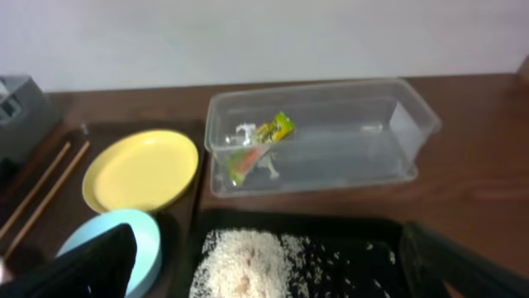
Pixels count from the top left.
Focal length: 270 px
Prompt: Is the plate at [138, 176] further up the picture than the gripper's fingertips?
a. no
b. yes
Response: b

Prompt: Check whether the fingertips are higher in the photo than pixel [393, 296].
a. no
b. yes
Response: b

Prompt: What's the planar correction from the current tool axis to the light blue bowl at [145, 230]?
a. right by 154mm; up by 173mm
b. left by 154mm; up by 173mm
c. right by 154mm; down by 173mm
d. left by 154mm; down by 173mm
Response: d

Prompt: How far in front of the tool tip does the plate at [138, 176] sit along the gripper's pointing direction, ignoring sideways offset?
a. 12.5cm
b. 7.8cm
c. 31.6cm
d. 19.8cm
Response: c

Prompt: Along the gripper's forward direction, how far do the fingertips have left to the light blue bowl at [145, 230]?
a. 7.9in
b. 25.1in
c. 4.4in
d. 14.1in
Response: a

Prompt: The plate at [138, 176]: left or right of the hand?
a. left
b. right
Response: a

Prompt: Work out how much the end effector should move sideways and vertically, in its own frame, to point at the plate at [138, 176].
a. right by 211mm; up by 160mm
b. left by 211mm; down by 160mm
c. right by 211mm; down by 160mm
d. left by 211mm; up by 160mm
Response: b

